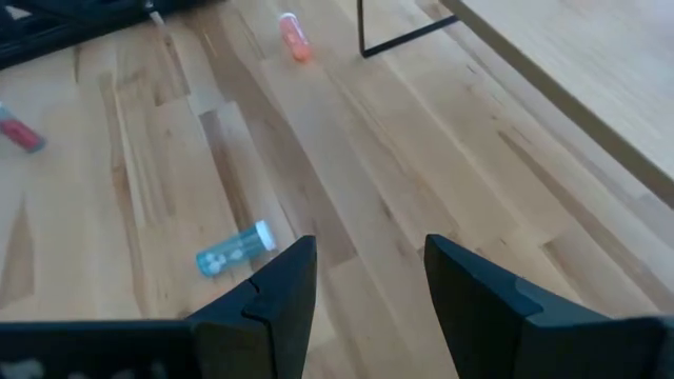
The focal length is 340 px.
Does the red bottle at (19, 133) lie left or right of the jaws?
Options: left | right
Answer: left
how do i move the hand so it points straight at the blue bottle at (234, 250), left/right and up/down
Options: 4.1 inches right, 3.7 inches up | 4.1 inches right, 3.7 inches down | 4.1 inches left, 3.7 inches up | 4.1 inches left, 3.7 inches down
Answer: 4.1 inches left, 3.7 inches down
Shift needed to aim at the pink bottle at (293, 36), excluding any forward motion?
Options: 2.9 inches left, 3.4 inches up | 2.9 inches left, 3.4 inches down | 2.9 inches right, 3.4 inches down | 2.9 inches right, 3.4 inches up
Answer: 2.9 inches left, 3.4 inches up
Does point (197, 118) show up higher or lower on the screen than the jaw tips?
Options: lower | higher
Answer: higher
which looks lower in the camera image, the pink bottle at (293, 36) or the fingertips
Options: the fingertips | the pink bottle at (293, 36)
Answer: the fingertips
